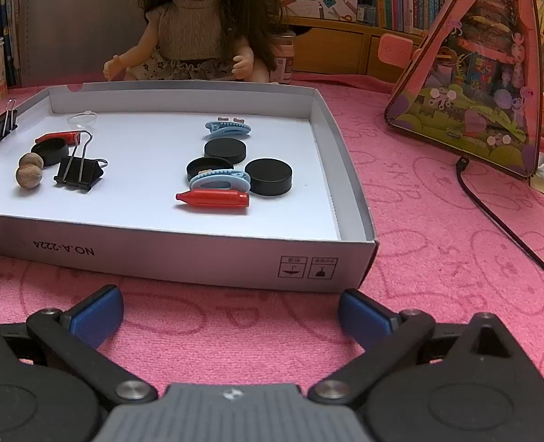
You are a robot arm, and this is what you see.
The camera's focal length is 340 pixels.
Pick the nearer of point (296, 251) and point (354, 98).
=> That's point (296, 251).
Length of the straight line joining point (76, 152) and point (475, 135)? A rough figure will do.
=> It comes to 39 cm.
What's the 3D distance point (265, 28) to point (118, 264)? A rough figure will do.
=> Around 34 cm.
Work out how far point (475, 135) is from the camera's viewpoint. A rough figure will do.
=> The camera is 30 cm from point (475, 135).
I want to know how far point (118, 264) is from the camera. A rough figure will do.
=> Approximately 15 cm.
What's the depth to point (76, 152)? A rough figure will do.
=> 25 cm or so.
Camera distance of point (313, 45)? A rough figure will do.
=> It's about 44 cm away.
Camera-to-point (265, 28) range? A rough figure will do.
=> It's about 37 cm away.
